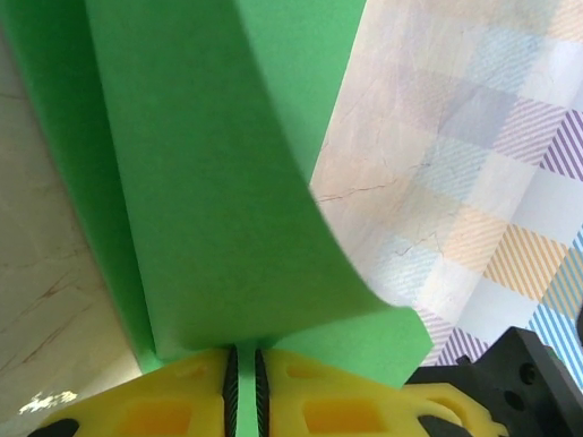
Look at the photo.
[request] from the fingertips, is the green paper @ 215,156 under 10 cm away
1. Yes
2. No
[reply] 1
